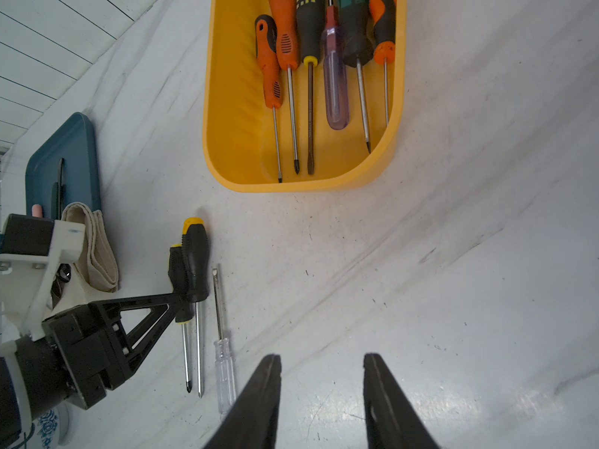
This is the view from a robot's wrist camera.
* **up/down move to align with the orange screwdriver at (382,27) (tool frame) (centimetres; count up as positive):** 13.1
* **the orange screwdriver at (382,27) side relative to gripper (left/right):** right
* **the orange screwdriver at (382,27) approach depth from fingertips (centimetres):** 18.6
